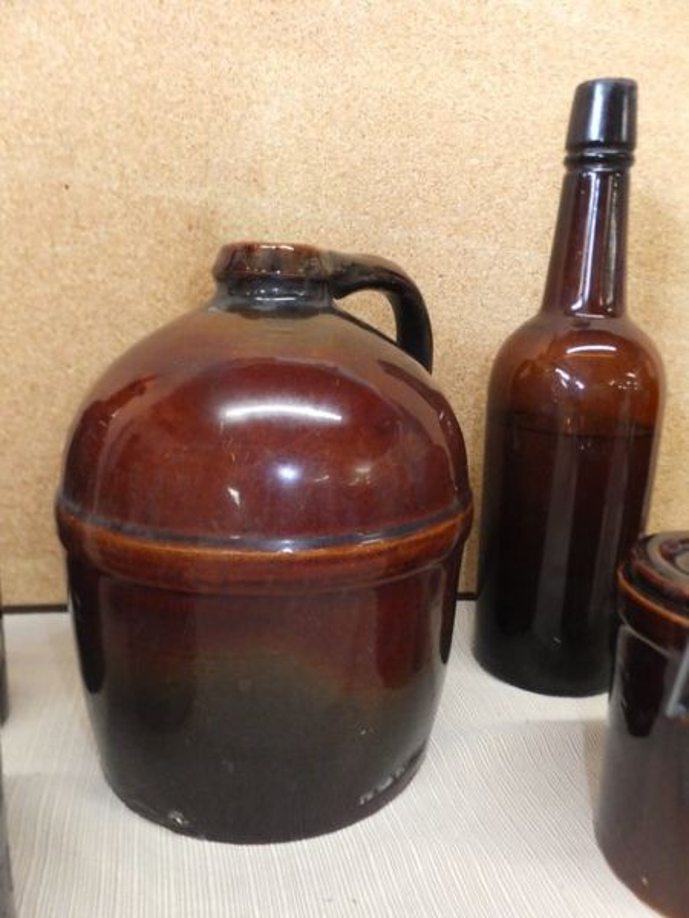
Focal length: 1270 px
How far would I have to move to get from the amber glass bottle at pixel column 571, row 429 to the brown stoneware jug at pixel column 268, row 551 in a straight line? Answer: Roughly 197 mm
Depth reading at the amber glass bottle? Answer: Roughly 631 mm
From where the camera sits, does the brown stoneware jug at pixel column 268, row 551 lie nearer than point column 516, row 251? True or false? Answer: True
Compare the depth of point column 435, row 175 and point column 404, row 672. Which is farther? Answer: Point column 435, row 175
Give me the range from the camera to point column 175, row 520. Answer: Roughly 509 mm
